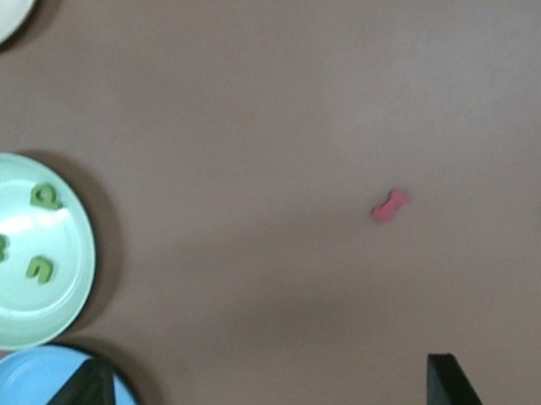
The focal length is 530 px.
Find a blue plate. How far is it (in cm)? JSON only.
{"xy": [25, 379], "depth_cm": 55.7}
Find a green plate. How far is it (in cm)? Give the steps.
Position in the image: (4, 243)
Opposite edges: (6, 154), (6, 349)
Apparent span = 349 - 154 = 195 px
Actual span ≈ 19.9 cm
Depth = focal length · actual span / apparent span = 530 · 19.9 / 195 = 54.1 cm
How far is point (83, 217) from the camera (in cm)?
52.6
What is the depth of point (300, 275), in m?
0.513
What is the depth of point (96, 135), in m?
0.537
